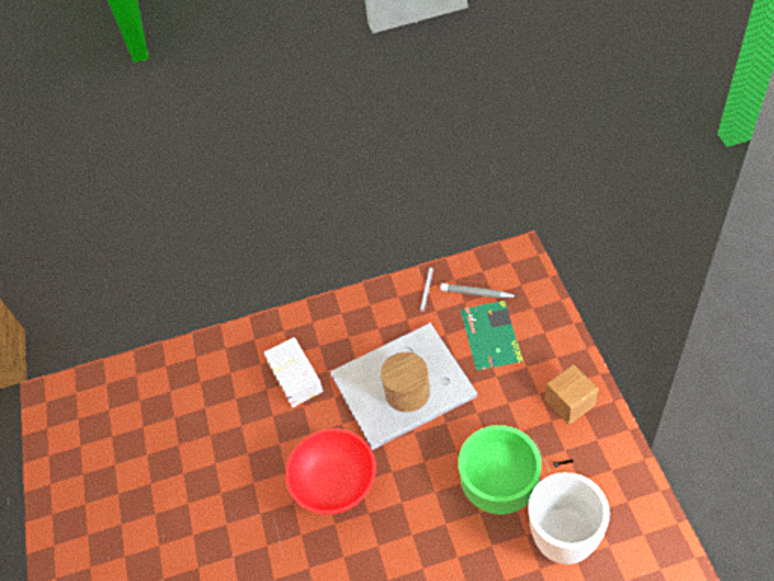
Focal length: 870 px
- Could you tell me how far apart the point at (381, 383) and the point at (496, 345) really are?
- around 13.9 centimetres
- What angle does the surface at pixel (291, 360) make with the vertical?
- around 90 degrees
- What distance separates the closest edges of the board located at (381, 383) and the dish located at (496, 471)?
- around 5.2 centimetres
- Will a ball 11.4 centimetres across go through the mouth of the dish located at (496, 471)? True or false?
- false
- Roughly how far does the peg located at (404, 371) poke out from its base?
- around 4.4 centimetres
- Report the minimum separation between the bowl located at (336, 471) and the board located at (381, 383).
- around 1.5 centimetres
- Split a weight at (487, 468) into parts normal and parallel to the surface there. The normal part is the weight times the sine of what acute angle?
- around 90 degrees
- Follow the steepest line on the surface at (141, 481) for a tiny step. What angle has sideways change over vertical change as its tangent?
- around 90 degrees
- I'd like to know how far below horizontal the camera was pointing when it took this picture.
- around 53 degrees
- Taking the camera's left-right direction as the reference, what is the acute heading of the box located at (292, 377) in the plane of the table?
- around 62 degrees
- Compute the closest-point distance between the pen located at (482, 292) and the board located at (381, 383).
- around 5.1 centimetres
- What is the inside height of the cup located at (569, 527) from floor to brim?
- around 6.1 centimetres
